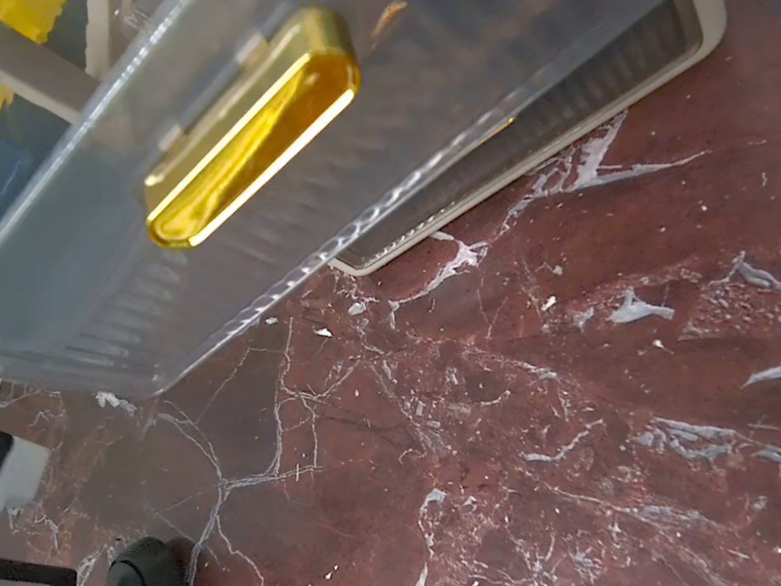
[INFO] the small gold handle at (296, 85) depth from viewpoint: 9.5 cm
